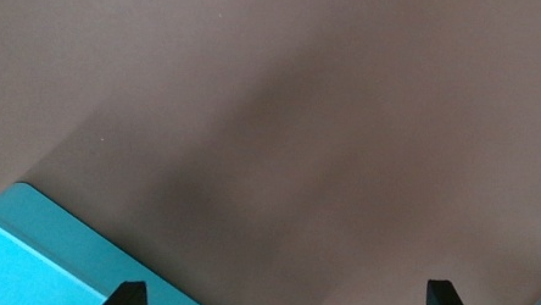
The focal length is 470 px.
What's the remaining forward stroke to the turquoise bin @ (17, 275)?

~29 centimeters

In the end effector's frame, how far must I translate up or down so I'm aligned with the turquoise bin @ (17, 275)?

down: 13 centimeters

